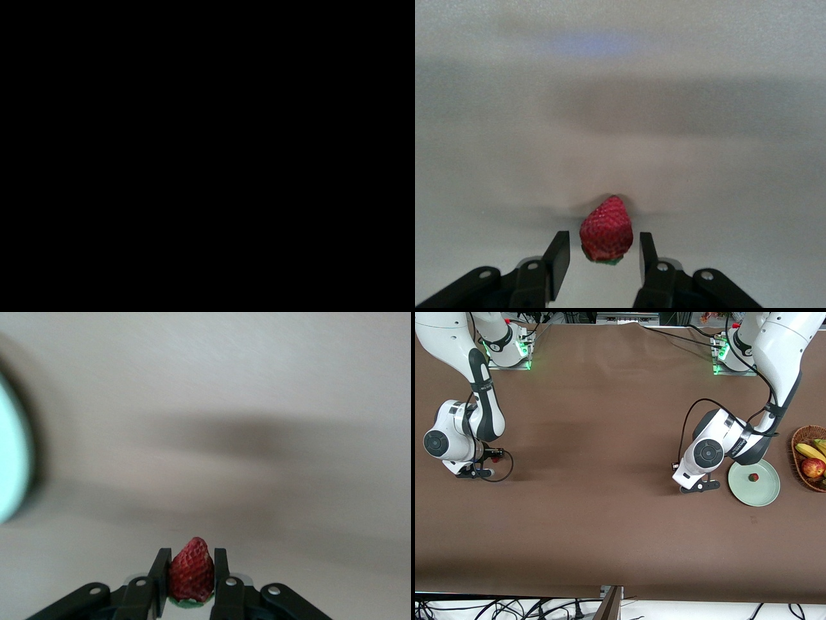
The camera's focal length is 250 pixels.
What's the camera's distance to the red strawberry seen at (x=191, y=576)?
5.3 in.
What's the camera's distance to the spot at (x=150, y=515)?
9.3 in.
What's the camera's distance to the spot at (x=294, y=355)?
7.0 in.
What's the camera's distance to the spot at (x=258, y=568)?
9.4 in.
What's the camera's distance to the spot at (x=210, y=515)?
9.0 in.
